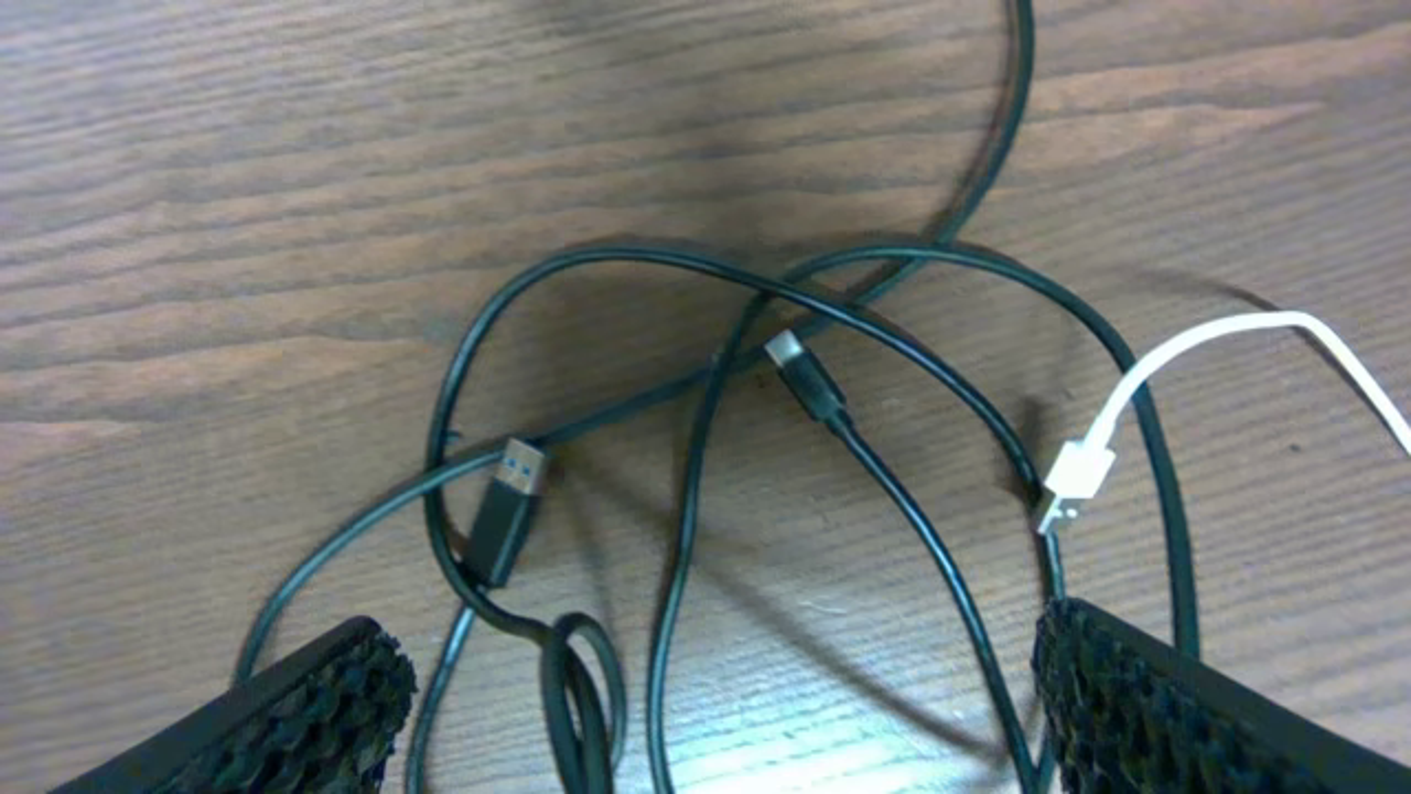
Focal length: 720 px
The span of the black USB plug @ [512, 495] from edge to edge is 1.5 centimeters.
